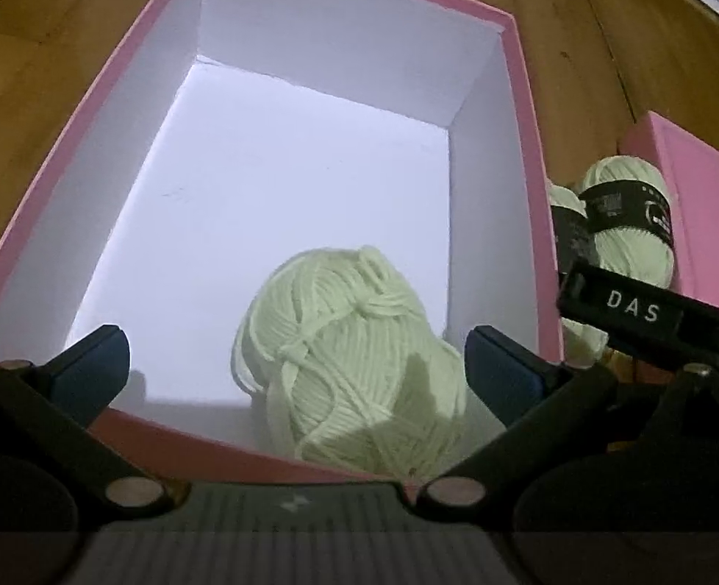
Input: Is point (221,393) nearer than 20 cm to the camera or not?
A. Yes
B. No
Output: B. No
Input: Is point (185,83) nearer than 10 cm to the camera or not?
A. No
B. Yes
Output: A. No
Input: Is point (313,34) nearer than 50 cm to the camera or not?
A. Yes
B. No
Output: A. Yes
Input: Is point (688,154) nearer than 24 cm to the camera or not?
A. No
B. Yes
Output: A. No
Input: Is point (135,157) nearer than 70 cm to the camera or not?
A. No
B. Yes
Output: B. Yes
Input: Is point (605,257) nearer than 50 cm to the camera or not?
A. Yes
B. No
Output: A. Yes
